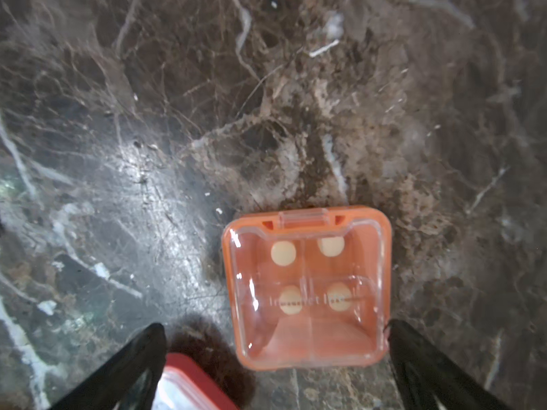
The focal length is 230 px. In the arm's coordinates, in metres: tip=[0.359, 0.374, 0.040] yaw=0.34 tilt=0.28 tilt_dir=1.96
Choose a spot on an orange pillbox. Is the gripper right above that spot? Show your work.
Orange pillbox: at (306, 287)
Where the gripper would land: (278, 309)
Offset right in the image ≈ 0.013 m
Offset up in the image ≈ 0.011 m
Image right, in the arm's axes = (cos(yaw), sin(yaw)) = (cos(0.34), sin(0.34)) = (0.943, 0.333)
Image up, in the arm's axes = (-sin(yaw), cos(yaw)) = (-0.333, 0.943)
Move = offset right × image right + offset up × image up = 0.013 × (0.943, 0.333) + 0.011 × (-0.333, 0.943) = (0.009, 0.015) m
Goal = tip + move = (0.359, 0.374) + (0.009, 0.015) = (0.368, 0.389) m
Length of the move = √(0.009² + 0.015²) = 0.017 m
Lined up (within 0.02 m)? 0.017 < 0.02, so yes
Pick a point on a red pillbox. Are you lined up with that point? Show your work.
Red pillbox: at (191, 383)
Where the gripper would land: (278, 309)
Offset right in the image ≈ -0.042 m
Offset up in the image ≈ -0.033 m
Image right, in the arm's axes = (cos(yaw), sin(yaw)) = (cos(0.34), sin(0.34)) = (0.943, 0.333)
Image up, in the arm's axes = (-sin(yaw), cos(yaw)) = (-0.333, 0.943)
Move = offset right × image right + offset up × image up = -0.042 × (0.943, 0.333) + (-0.033) × (-0.333, 0.943) = (-0.029, -0.045) m
Goal = tip + move = (0.359, 0.374) + (-0.029, -0.045) = (0.330, 0.329) m
Length of the move = √((-0.029)² + (-0.045)²) = 0.054 m
Lined up (within 0.02 m)? 0.054 ≥ 0.02, so no
